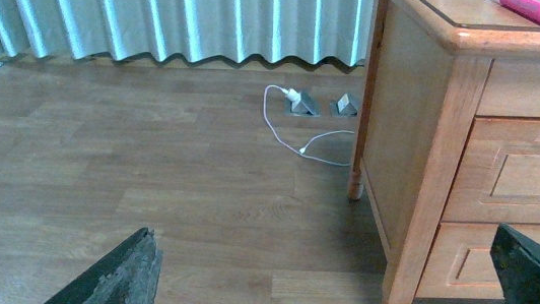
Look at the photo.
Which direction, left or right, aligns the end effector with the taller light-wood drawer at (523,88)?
right
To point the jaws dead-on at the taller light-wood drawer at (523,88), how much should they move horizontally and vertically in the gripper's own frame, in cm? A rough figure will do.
right 24 centimetres, then down 7 centimetres
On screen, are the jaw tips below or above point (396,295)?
above
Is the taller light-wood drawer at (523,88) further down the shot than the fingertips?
no
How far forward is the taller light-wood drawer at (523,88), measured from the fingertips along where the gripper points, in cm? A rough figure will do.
32 centimetres
